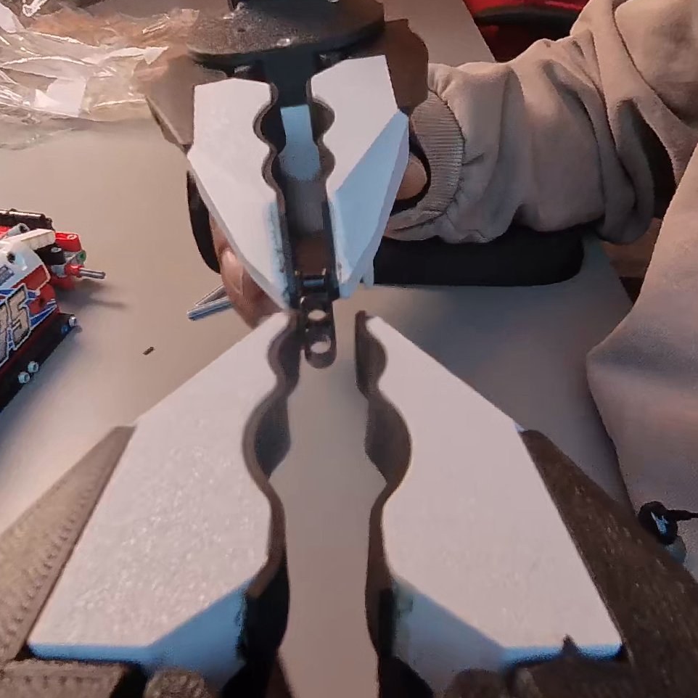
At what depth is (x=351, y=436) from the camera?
26.0 centimetres

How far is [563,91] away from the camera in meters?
0.36

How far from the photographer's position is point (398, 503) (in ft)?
0.27

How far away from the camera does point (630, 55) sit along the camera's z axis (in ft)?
1.12

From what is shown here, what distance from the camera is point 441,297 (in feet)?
1.17

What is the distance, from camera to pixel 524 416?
0.28m

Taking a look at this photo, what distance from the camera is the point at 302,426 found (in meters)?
0.26

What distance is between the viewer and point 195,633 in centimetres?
6.4

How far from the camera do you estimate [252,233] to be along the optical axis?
0.481 feet
